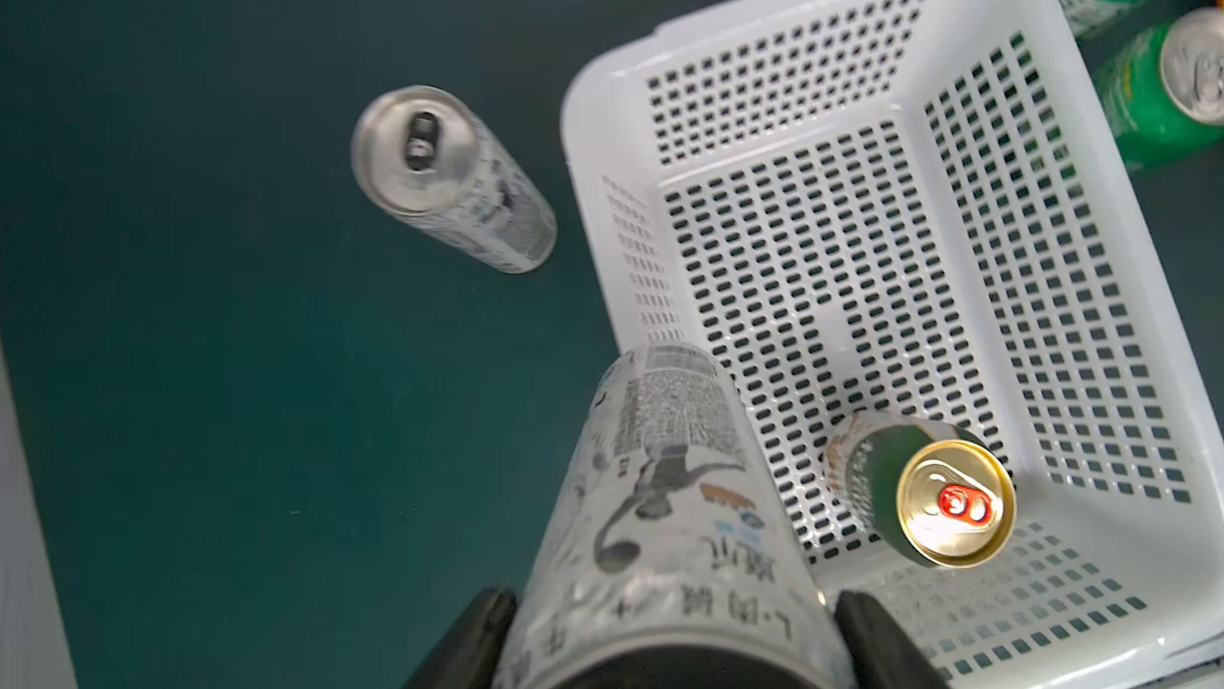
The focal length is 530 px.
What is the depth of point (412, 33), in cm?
37.4
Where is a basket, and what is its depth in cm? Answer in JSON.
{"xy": [856, 198], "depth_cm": 35.6}
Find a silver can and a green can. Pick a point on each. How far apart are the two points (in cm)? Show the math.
Silver can: pixel (435, 169), depth: about 23.1 cm
Green can: pixel (1182, 84), depth: about 24.8 cm
Offset in the image plane: about 34.5 cm
Depth offset = 24.8 - 23.1 = 1.7 cm
Distance = sqrt(offset in the image plane^2 + depth offset^2) = sqrt(34.5^2 + 1.7^2) = 34.5 cm
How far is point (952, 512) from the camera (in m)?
0.238
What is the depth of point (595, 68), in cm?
26.7
